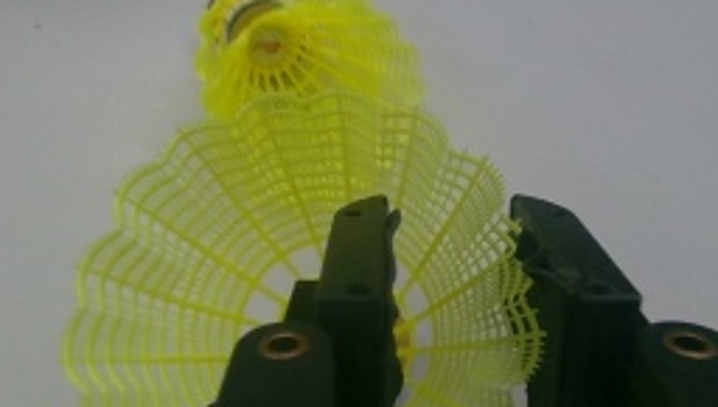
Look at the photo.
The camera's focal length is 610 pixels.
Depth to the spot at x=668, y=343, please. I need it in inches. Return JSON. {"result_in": 2.7}
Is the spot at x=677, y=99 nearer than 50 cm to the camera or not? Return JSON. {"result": true}
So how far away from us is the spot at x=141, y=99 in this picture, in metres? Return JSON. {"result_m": 0.230}
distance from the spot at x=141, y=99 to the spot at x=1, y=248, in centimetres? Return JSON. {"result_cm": 7.3}
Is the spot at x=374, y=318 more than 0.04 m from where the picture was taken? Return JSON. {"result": true}
